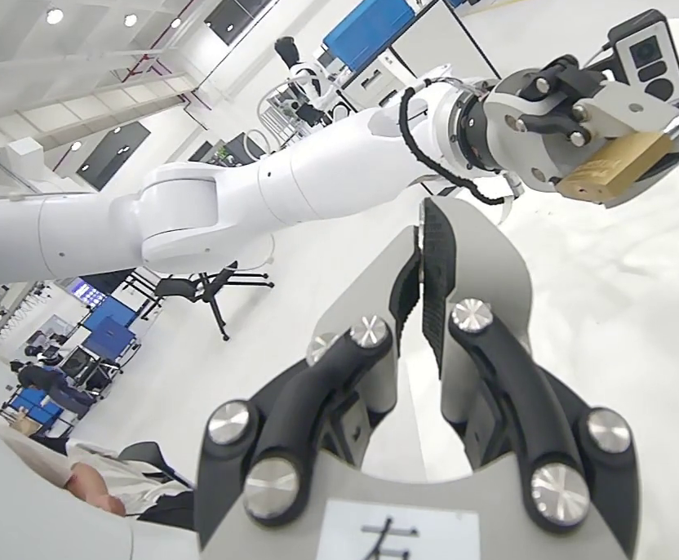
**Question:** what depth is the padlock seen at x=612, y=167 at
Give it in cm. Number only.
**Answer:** 14.6

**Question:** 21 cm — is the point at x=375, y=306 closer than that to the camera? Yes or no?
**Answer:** yes

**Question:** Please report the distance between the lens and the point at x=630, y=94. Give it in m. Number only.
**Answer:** 0.147

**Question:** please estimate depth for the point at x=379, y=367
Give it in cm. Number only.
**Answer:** 8.5

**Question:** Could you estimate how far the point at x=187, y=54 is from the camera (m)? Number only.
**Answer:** 5.946

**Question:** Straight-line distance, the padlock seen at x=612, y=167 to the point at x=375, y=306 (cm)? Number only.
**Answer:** 13.0

